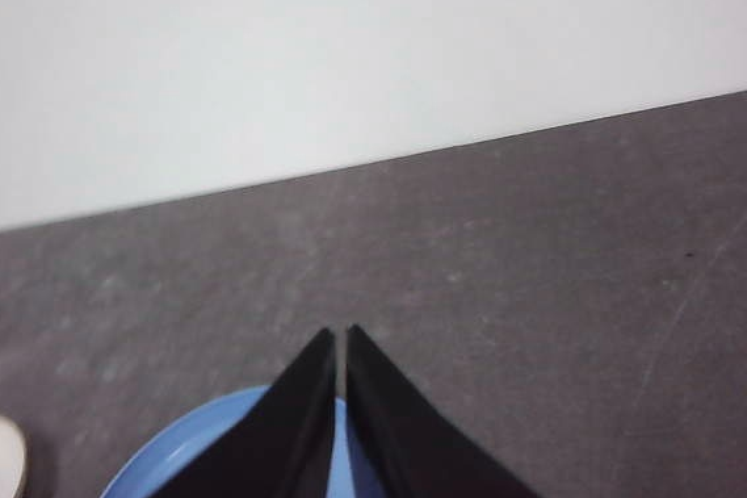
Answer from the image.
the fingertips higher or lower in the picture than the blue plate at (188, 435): Higher.
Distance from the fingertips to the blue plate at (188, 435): 35cm.
